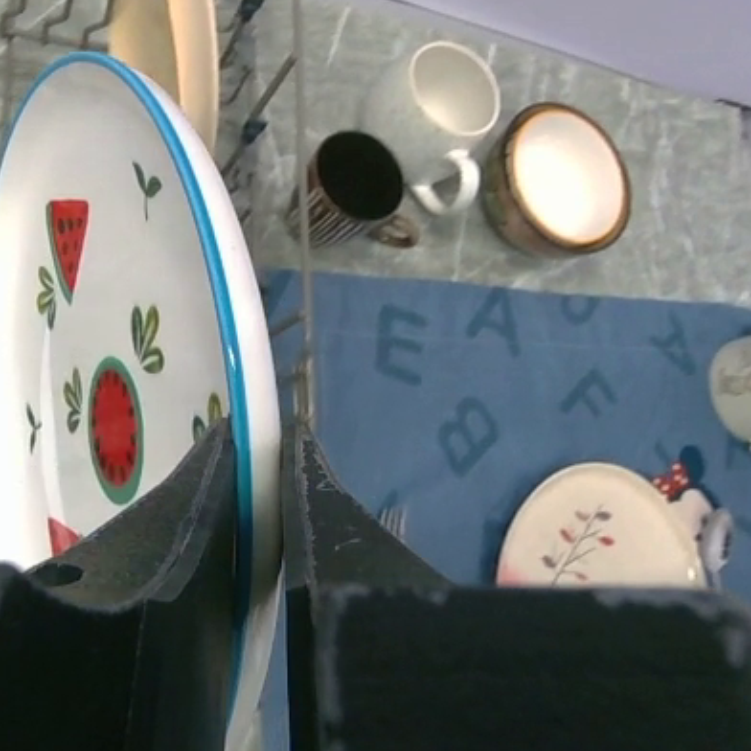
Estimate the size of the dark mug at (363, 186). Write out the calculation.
Actual size ≈ 7.2 cm
Edge pixels: (363, 133), (363, 234)
Size in pixels = 234 - 133 = 101 px
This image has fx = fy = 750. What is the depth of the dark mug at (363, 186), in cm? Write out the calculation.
Depth = focal length · actual size / size in pixels = 750 · 7.2 / 101 = 53.5 cm
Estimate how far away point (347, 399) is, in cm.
55.1
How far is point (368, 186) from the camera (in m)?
0.53
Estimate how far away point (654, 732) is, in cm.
3.0
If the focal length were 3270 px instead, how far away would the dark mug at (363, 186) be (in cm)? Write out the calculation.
Depth = focal length · actual size / size in pixels = 3270 · 7.2 / 101 = 233.1 cm
